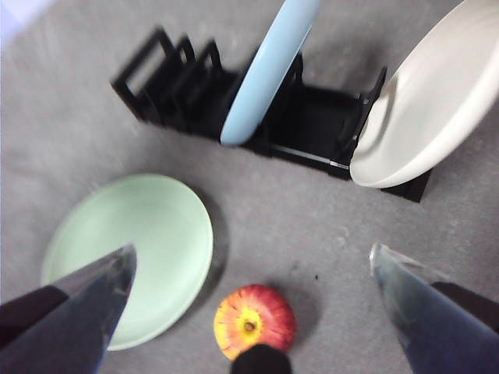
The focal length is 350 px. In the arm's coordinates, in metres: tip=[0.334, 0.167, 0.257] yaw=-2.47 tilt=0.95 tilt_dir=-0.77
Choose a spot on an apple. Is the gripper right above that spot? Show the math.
Apple: at (253, 315)
Where the gripper would land: (293, 339)
Gap right in the picture ≈ -0.031 m
Gap up in the picture ≈ 0.017 m
Picture right, in the arm's axes = (cos(yaw), sin(yaw)) = (cos(-2.47), sin(-2.47)) = (-0.783, -0.622)
Picture up, in the arm's axes = (-sin(yaw), cos(yaw)) = (0.622, -0.783)
Move = gap right × picture right + gap up × picture up = -0.031 × (-0.783, -0.622) + 0.017 × (0.622, -0.783) = (0.035, 0.006) m
New position = tip + move = (0.334, 0.167) + (0.035, 0.006) = (0.369, 0.173) m
Length of the move = √(0.035² + 0.006²) = 0.036 m
Lined up (within 0.02 m)? 0.036 ≥ 0.02, so no
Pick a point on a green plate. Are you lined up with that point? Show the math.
Green plate: at (150, 210)
Where the gripper would land: (293, 339)
Gap right in the picture ≈ -0.171 m
Gap up in the picture ≈ 0.155 m
Picture right, in the arm's axes = (cos(yaw), sin(yaw)) = (cos(-2.47), sin(-2.47)) = (-0.783, -0.622)
Picture up, in the arm's axes = (-sin(yaw), cos(yaw)) = (0.622, -0.783)
Move = gap right × picture right + gap up × picture up = -0.171 × (-0.783, -0.622) + 0.155 × (0.622, -0.783) = (0.230, -0.015) m
New position = tip + move = (0.334, 0.167) + (0.230, -0.015) = (0.564, 0.152) m
Length of the move = √(0.230² + (-0.015)²) = 0.230 m
Lined up (within 0.02 m)? 0.230 ≥ 0.02, so no
